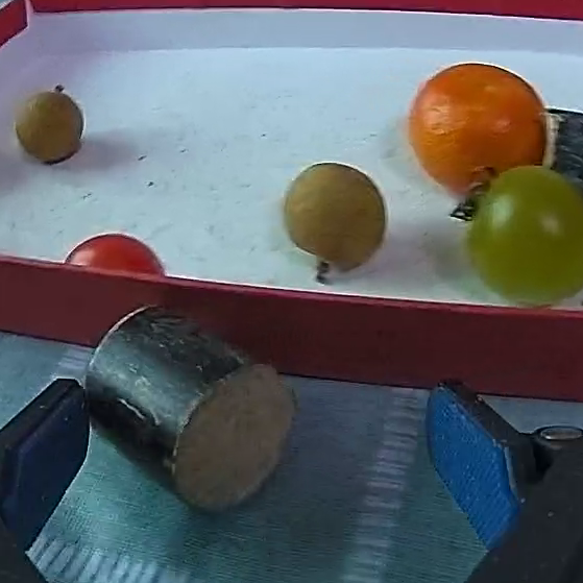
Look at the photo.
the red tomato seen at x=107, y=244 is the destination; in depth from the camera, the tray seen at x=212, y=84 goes closer
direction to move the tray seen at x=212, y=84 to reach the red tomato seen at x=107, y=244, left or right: left
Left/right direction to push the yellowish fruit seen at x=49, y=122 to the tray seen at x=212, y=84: right.
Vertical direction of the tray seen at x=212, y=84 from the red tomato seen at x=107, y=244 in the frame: up
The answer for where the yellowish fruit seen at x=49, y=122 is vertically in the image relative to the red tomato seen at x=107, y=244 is up.
